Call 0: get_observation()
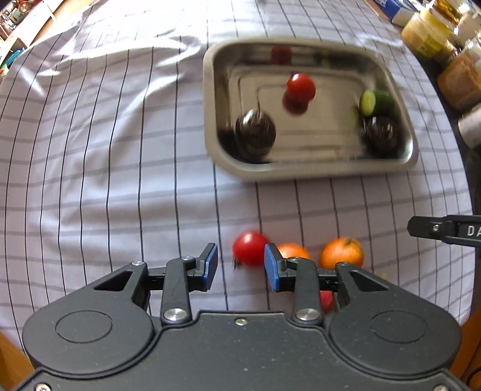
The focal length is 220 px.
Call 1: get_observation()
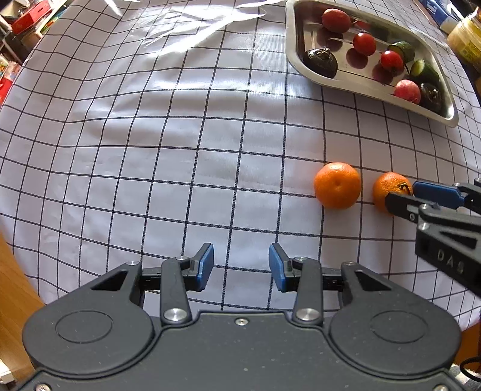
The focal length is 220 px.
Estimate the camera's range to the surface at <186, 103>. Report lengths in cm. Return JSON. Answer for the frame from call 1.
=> {"result_cm": 22.2}
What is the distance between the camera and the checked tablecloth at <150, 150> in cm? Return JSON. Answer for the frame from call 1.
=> {"result_cm": 21.4}
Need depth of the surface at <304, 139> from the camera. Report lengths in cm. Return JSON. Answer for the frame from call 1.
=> {"result_cm": 21.1}
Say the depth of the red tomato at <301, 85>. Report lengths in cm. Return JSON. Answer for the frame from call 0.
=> {"result_cm": 22.6}
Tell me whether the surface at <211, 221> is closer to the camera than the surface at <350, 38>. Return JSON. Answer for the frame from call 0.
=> {"result": true}
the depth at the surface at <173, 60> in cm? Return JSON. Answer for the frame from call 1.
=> {"result_cm": 23.5}
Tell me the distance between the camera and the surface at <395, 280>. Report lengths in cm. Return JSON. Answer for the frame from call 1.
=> {"result_cm": 18.3}
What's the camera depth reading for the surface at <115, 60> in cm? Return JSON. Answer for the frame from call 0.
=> {"result_cm": 25.4}
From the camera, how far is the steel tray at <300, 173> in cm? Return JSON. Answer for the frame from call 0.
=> {"result_cm": 19.8}
